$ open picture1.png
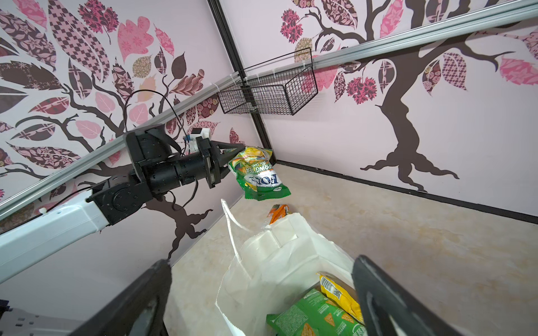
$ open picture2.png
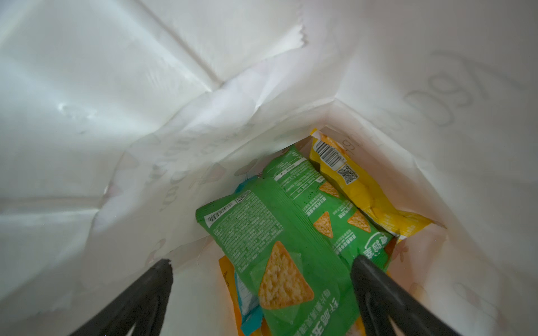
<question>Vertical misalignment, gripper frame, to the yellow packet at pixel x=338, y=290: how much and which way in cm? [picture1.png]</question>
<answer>down: 29.1 centimetres</answer>
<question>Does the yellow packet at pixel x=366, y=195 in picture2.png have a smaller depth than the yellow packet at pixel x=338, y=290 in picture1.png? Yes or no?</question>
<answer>yes</answer>
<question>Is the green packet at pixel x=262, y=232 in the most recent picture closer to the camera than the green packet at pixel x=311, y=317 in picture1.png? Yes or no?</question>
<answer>yes</answer>
